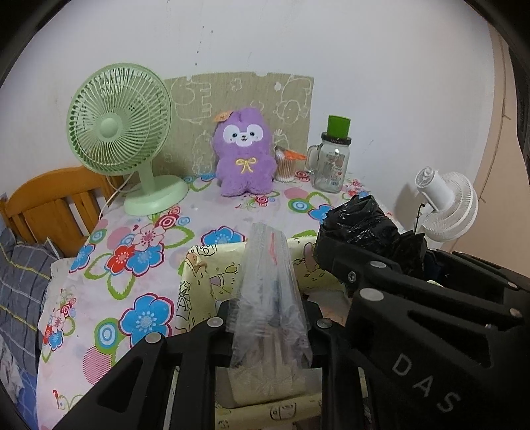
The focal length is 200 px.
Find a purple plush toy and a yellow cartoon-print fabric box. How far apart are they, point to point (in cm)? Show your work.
Purple plush toy: at (241, 139), depth ~ 41.2 cm
Yellow cartoon-print fabric box: at (212, 274), depth ~ 20.3 cm
Difference across the image ~ 24.4 cm
Depth difference = 41.2 - 20.3 = 20.9 cm
Distance = sqrt(difference across the image**2 + depth difference**2) = sqrt(24.4**2 + 20.9**2) = 32.1 cm
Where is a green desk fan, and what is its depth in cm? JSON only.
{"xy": [120, 111], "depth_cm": 21.6}
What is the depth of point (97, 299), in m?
0.220
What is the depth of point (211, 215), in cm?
39.3
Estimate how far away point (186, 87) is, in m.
0.385
